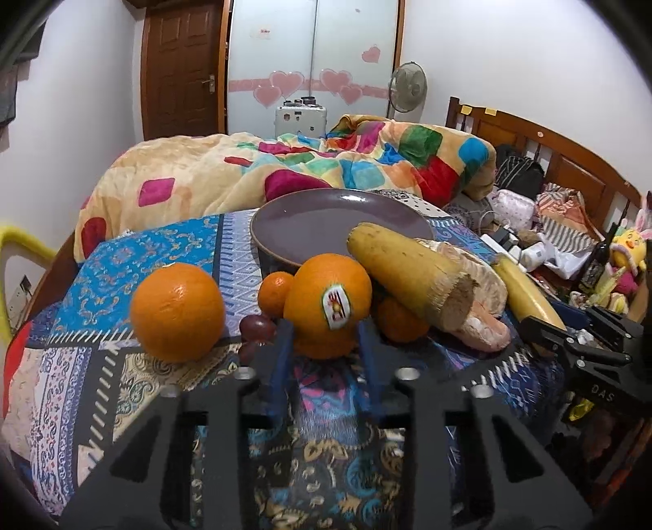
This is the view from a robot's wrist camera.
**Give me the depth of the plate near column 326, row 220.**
0.296 metres, roughly.

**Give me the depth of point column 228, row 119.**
1.668 metres, roughly.

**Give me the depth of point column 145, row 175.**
0.479 metres, roughly.

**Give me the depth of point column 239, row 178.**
0.524 metres, roughly.

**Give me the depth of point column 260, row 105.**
1.681 metres, roughly.

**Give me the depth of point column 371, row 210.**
0.313 metres, roughly.

